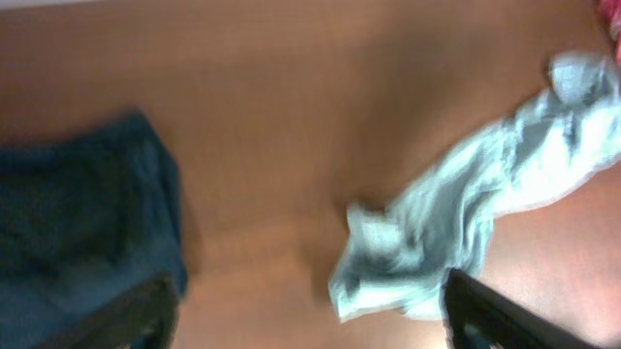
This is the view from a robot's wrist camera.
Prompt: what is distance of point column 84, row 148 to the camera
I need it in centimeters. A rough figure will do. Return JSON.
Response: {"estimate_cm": 41}

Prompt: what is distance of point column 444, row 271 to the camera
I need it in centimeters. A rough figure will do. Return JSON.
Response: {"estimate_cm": 46}

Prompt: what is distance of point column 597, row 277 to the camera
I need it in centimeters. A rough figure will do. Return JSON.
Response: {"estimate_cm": 50}

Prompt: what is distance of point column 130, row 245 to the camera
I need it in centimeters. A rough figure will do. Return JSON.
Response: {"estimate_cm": 37}

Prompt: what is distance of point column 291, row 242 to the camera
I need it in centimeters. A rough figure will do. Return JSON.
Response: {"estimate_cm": 45}

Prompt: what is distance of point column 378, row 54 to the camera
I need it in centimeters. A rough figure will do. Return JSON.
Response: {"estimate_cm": 54}

